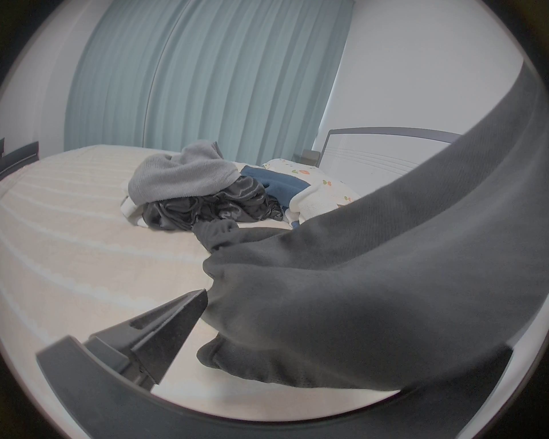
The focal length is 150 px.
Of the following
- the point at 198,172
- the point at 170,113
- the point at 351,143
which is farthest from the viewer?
the point at 170,113

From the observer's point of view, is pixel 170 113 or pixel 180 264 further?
pixel 170 113

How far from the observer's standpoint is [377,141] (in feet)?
1.944

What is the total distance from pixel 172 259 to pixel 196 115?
148.7 centimetres

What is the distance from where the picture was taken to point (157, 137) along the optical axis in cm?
110.7

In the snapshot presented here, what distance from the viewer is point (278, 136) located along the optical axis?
4.440 feet

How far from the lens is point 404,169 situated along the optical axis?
0.453 m

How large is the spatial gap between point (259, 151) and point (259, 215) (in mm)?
1248

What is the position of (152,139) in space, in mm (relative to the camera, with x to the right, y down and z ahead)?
(-1204, -795, 1103)

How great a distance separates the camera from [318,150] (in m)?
1.273

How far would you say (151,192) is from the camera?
7.08 inches

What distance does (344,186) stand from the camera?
0.675m

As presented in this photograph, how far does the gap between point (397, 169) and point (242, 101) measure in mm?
1329

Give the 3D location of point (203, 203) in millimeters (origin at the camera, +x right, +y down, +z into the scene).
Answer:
(-127, -29, 251)

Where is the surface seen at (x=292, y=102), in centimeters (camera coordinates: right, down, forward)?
(17.6, -112.7, 119.3)

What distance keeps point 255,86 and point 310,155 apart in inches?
32.59

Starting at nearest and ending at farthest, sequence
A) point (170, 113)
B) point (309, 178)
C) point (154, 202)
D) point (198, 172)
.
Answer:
1. point (154, 202)
2. point (198, 172)
3. point (309, 178)
4. point (170, 113)

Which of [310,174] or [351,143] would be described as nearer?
[310,174]

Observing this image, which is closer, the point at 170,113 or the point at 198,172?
the point at 198,172

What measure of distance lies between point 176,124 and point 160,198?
4.799 feet

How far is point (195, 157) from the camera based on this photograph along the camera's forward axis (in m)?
0.246

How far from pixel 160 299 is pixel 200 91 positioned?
1.616 metres

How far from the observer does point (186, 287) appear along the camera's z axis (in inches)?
5.80
